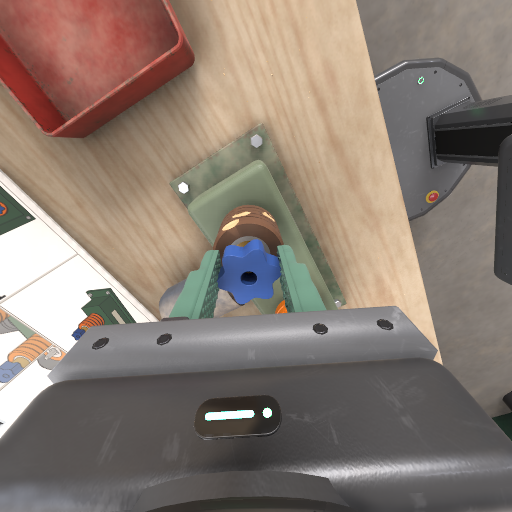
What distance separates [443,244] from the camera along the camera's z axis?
1.223 metres

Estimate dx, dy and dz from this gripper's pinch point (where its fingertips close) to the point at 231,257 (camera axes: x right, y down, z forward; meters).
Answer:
(-0.010, -0.001, -0.030)

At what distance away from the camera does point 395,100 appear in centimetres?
69.7

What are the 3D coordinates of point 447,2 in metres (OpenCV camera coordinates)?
(0.692, -0.916, 0.775)

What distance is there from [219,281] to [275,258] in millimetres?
41

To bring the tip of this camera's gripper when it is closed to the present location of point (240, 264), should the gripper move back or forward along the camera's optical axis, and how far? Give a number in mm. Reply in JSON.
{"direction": "back", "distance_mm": 28}

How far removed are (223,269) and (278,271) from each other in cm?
3.8

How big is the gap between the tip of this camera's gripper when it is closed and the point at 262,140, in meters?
0.144

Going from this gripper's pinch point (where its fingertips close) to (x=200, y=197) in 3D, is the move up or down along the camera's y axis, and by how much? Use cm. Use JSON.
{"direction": "up", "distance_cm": 6.0}

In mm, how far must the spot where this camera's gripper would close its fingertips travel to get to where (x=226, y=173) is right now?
129

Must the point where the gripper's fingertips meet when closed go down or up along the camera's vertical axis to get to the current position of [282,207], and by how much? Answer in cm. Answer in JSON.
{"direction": "up", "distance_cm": 5.0}

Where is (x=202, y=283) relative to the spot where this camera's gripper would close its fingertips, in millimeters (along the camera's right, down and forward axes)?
(-24, 13, -44)

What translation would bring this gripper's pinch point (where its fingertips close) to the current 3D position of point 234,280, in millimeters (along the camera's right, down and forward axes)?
(-9, 14, -22)

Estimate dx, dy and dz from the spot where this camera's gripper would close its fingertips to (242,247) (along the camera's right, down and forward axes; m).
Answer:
(-0.004, -0.008, -0.017)

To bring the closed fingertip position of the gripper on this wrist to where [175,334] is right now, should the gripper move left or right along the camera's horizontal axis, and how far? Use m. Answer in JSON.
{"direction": "left", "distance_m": 0.021}

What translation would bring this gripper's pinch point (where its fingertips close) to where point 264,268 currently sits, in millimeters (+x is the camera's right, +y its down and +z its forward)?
(11, 6, -26)

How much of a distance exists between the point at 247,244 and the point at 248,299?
0.125 ft

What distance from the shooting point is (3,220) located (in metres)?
0.236

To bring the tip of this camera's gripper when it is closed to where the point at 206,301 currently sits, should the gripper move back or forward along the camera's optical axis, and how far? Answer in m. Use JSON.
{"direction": "back", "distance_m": 0.053}

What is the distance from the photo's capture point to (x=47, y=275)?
256 millimetres
